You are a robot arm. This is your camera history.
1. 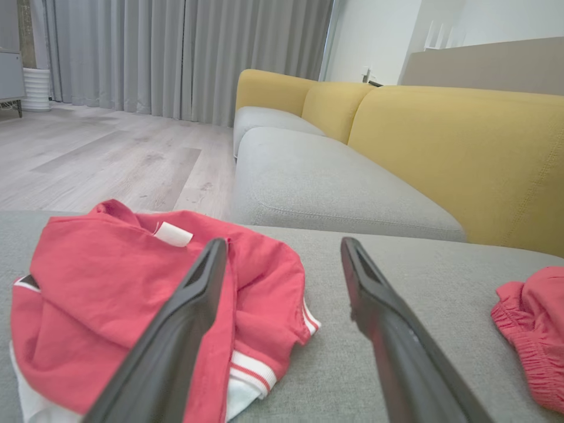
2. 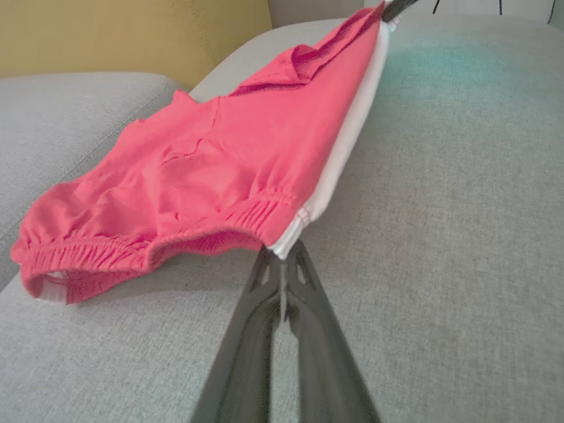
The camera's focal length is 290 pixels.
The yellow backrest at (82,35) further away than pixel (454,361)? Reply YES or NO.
YES.
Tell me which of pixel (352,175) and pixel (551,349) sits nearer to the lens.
Pixel (551,349).
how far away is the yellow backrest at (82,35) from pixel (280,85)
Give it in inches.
25.1 inches.
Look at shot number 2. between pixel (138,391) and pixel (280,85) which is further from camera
Pixel (280,85).
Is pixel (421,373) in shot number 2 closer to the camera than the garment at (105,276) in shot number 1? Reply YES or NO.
YES.
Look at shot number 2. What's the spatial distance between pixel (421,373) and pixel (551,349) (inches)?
2.5 inches.
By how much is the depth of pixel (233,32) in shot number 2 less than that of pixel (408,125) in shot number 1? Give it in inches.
19.7 inches.
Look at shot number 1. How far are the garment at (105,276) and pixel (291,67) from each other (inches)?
139.3 inches.
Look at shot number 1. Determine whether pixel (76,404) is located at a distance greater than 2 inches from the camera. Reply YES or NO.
YES.
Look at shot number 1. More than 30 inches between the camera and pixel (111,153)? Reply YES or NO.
YES.
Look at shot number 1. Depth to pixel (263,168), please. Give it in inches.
31.6 inches.
